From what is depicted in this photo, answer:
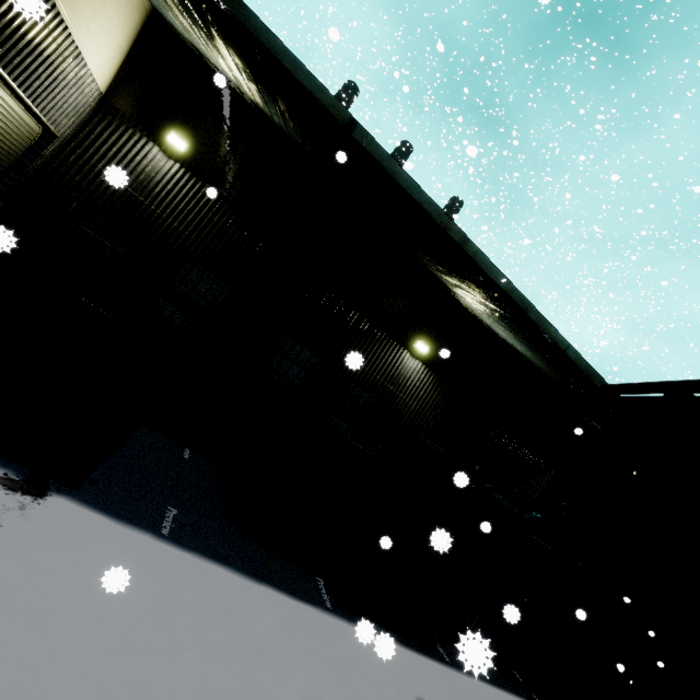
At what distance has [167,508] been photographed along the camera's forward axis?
15.5 feet

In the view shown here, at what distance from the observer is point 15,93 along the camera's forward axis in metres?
6.69

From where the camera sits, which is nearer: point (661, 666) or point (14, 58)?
point (14, 58)

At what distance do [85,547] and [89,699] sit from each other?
4.52 feet

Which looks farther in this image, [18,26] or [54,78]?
[54,78]

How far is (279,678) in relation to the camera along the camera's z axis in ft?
10.9

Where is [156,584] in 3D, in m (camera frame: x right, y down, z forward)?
(-1.89, 2.29, 3.42)

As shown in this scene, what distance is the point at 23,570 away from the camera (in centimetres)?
273

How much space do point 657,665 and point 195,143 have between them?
2323 cm

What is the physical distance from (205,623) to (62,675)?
4.25 ft

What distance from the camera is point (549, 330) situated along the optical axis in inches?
234

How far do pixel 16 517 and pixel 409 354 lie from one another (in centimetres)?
1032

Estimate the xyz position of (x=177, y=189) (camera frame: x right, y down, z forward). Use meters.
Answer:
(-4.58, -4.26, 9.31)

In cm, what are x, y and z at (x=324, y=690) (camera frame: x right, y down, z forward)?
(-26, 343, 353)

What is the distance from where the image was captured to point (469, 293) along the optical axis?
8469mm

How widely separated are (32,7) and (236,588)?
17.5ft

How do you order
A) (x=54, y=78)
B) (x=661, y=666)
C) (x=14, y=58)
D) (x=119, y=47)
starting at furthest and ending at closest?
(x=661, y=666)
(x=119, y=47)
(x=54, y=78)
(x=14, y=58)

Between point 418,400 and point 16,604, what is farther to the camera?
point 418,400

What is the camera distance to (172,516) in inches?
181

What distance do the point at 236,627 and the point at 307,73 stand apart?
6284 millimetres

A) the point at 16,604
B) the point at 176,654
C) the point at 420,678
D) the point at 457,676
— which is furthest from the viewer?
the point at 457,676

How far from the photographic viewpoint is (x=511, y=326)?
7.81 metres

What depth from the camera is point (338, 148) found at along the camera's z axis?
5.54 metres
